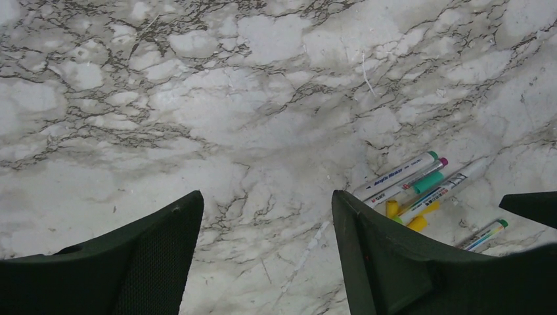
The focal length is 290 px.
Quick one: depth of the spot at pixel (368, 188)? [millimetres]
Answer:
286 mm
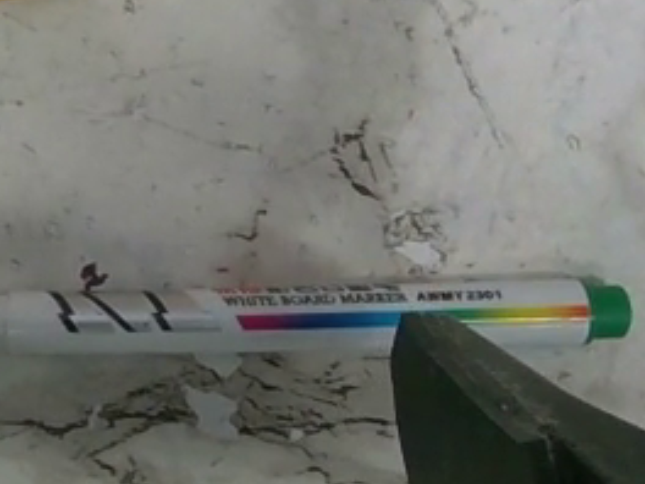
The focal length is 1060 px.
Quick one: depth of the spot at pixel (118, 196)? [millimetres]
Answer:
167 mm
